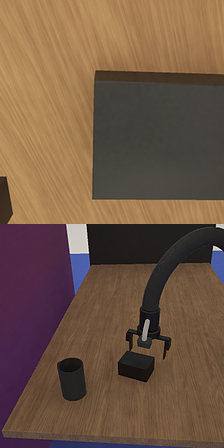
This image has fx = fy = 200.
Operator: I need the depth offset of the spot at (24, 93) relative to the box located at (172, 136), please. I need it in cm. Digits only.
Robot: 4.0
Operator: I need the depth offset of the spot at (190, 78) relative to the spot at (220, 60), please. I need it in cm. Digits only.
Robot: -3.1
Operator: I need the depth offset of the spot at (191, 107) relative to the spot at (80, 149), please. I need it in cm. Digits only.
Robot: -6.3
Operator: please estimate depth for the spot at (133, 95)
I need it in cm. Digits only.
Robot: 10.2
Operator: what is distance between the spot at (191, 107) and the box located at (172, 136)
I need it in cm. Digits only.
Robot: 1.9
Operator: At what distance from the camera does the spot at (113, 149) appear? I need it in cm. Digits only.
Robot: 11.1
